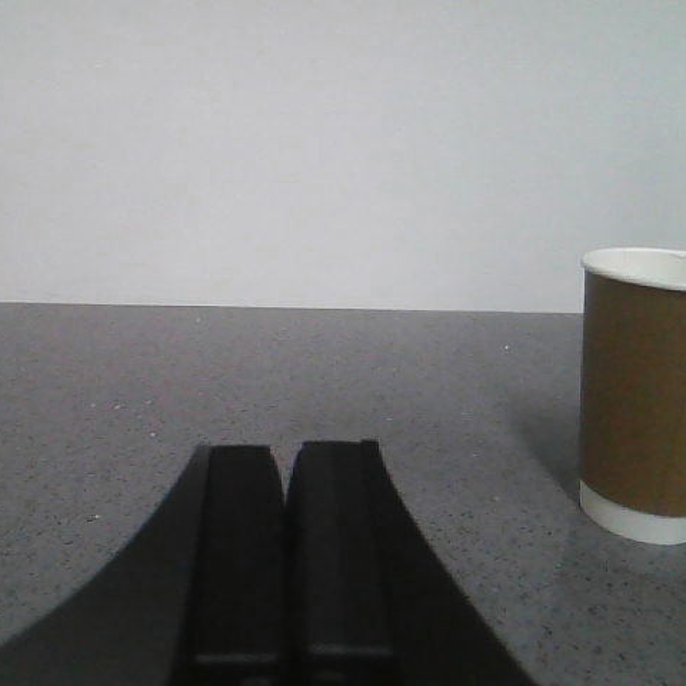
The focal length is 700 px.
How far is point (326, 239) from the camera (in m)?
0.728
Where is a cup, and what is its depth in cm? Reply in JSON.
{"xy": [670, 317], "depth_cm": 30.6}
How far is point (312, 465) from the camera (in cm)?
10.5
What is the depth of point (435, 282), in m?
0.733
